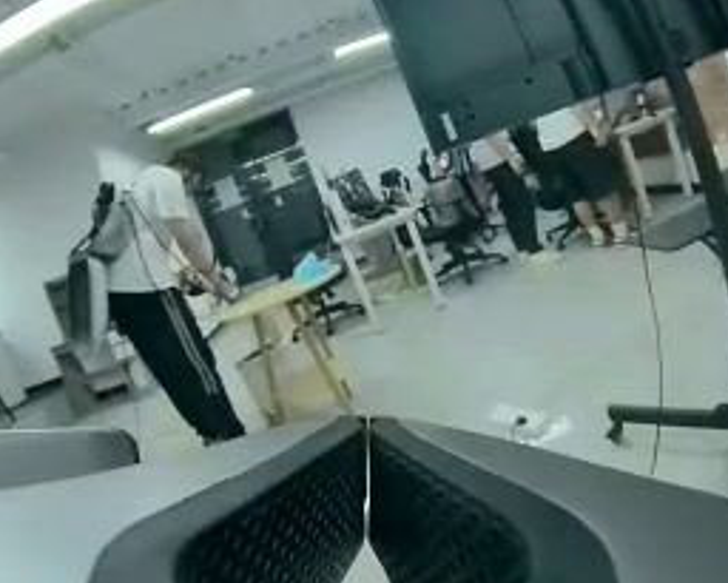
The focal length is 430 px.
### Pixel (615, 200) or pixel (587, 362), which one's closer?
pixel (587, 362)

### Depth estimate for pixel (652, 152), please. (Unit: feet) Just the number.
11.2

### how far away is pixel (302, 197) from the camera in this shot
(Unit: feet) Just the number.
14.3

